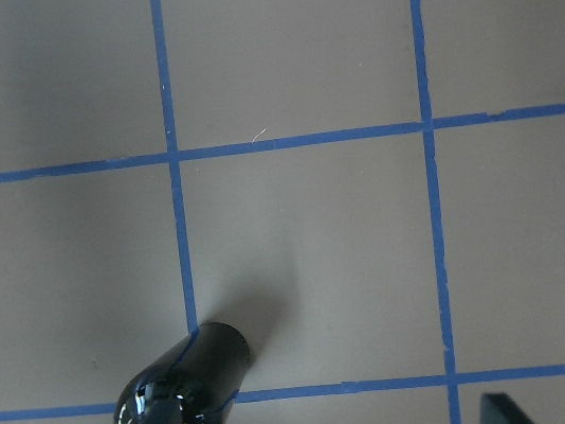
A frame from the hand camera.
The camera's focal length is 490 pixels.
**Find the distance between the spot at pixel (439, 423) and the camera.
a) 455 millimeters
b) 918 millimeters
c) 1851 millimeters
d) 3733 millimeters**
a) 455 millimeters

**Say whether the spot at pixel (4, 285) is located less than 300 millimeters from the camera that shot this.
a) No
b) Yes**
a) No

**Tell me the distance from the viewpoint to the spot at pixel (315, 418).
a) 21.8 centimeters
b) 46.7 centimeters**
b) 46.7 centimeters

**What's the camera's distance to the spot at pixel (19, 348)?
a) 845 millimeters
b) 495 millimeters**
b) 495 millimeters

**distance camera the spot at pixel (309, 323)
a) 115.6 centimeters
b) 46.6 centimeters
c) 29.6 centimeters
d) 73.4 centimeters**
b) 46.6 centimeters

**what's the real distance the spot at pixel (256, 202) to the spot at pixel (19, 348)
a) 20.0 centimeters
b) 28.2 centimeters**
b) 28.2 centimeters

